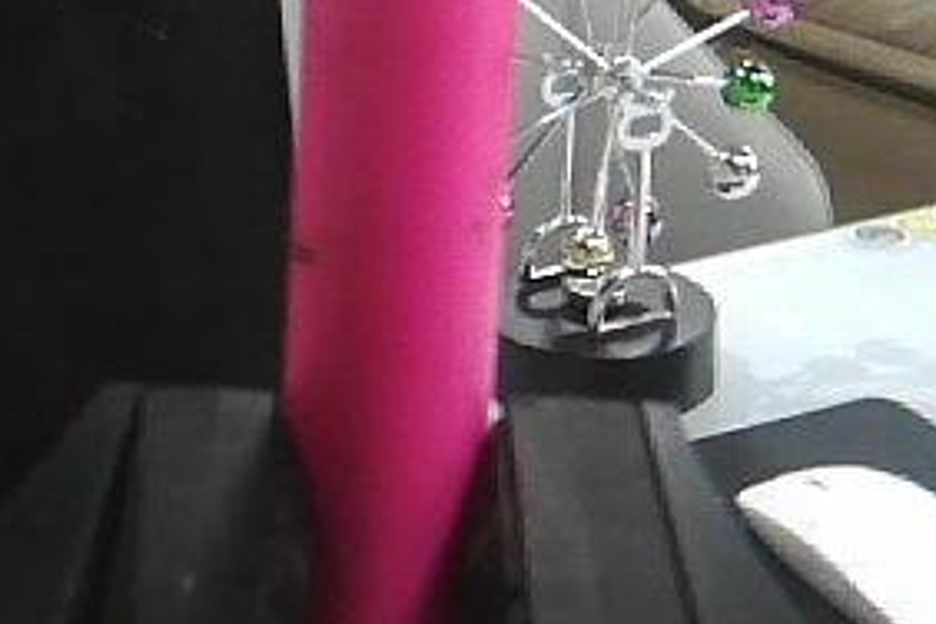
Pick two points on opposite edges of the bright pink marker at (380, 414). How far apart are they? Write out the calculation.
Actual size ≈ 1.4 cm
Edge pixels: (286, 410), (488, 420)
Size in pixels = √((488 − 286)² + (420 − 410)²) = 202 px
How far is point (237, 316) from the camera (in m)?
0.61
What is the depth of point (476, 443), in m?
0.11
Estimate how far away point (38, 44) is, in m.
0.56
